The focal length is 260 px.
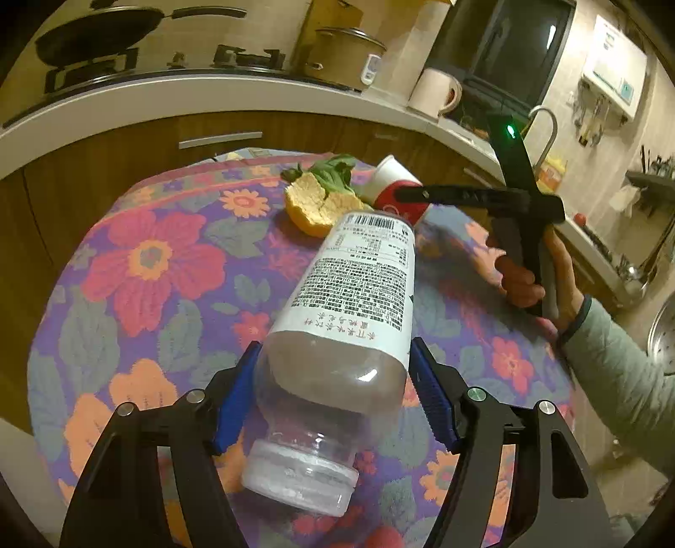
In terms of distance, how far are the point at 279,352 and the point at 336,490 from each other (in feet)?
0.18

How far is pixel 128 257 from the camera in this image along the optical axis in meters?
0.16

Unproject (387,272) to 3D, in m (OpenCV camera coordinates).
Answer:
(0.023, -0.003, 0.122)

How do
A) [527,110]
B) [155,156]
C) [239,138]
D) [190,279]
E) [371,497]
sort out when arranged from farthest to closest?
1. [527,110]
2. [239,138]
3. [155,156]
4. [190,279]
5. [371,497]

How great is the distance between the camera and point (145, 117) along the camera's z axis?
19.9cm

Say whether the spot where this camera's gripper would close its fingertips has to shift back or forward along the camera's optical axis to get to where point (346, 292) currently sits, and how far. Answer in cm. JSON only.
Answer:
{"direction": "back", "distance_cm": 2.2}

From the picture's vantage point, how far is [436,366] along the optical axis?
0.296 ft

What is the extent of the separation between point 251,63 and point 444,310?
695mm

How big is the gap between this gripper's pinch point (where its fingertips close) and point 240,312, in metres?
0.08

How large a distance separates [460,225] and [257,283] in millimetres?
331

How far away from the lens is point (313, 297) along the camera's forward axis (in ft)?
0.35

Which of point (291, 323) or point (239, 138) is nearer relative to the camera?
point (291, 323)

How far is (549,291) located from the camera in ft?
0.69

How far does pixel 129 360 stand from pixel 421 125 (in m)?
0.95

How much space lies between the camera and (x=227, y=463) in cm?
10.0

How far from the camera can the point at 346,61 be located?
650mm

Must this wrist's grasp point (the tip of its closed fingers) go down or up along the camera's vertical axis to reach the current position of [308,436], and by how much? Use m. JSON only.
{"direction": "down", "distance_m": 0.018}

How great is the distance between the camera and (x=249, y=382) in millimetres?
91

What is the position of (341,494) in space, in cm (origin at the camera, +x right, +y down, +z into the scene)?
(0.1, 7.2, 6.5)

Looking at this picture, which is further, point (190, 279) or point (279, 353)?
point (190, 279)

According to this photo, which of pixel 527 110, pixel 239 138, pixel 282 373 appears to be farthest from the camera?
pixel 527 110

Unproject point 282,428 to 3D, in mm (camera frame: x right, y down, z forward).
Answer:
(-19, 52, 78)

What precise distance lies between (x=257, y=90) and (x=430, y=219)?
0.32 metres

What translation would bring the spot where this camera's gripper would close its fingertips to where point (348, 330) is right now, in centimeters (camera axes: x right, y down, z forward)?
(0.4, -1.6, -3.6)

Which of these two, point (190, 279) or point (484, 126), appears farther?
point (484, 126)

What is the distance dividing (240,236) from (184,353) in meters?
0.12

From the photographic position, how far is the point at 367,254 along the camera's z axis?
12.9cm
